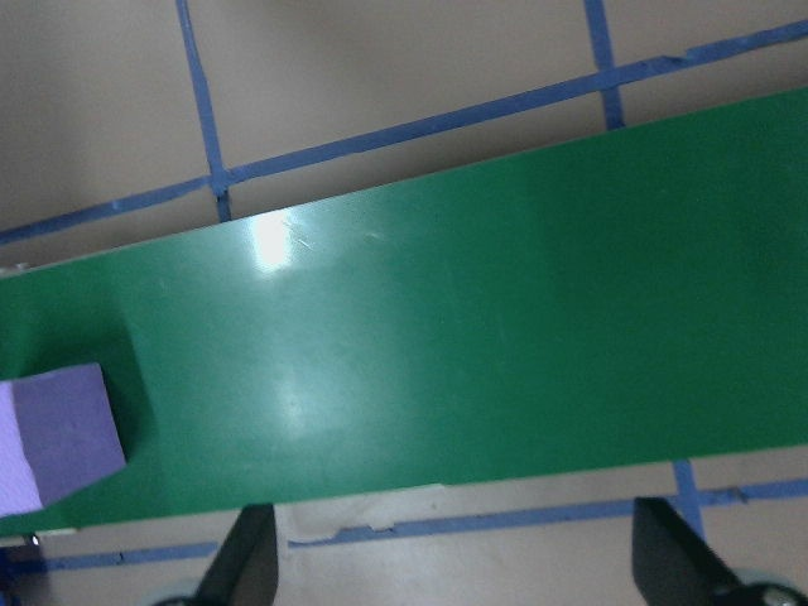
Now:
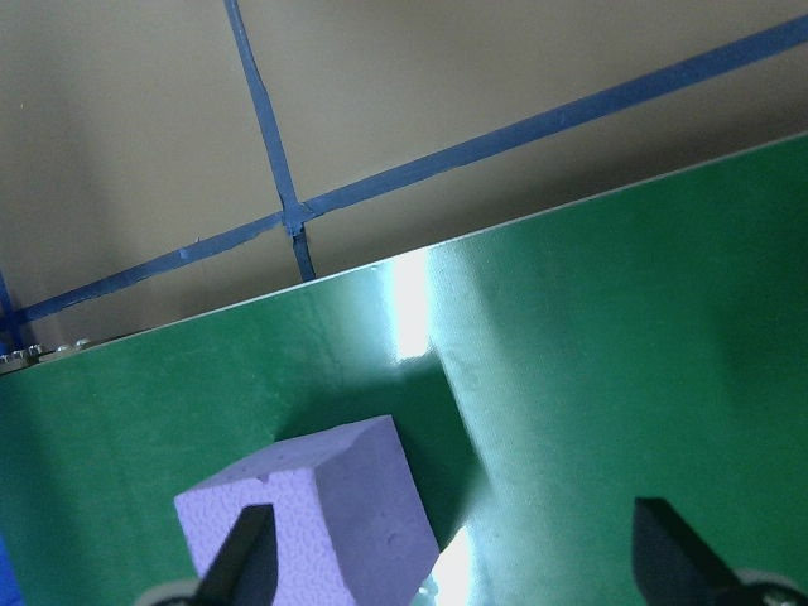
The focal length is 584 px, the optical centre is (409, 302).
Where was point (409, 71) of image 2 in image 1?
[324, 76]
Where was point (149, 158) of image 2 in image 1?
[92, 120]
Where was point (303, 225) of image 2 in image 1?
[227, 188]
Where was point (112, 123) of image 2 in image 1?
[60, 86]
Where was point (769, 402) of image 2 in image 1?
[544, 315]
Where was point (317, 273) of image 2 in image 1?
hidden
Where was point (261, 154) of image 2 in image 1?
[196, 127]
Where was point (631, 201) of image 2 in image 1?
[467, 177]
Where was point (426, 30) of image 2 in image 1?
[339, 47]
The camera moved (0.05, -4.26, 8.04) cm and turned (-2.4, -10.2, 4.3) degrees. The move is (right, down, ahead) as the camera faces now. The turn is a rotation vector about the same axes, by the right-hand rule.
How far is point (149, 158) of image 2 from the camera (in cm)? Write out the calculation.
Match in image 1: (92, 120)
Lens distortion: small
Corrected for the turn = (92, 120) rotated by (2.4, 10.2, -4.3) degrees = (200, 127)
Parallax in x = 200 - 149 = 51 px
Pixels from centre = 200 - 409 = -209 px
Depth = (focal length * move right - pixels from centre * move ahead) / parallax = (584 * 0.05 - (-209) * 8.04) / 51 = (29.2 - (-1680.36)) / 51 = 1709.56 / 51 = 33.5 cm
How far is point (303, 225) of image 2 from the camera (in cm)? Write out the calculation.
Match in image 1: (227, 188)
Lens distortion: small
Corrected for the turn = (227, 188) rotated by (2.4, 10.2, -4.3) degrees = (326, 177)
Parallax in y = 177 - 225 = -48 px
Pixels from centre = 177 - 302 = -125 px
Depth = (focal length * move down - pixels from centre * move ahead) / parallax = (584 * (-4.26) - (-125) * 8.04) / (-48) = (-2487.84 - (-1005)) / (-48) = -1482.84 / (-48) = 30.9 cm
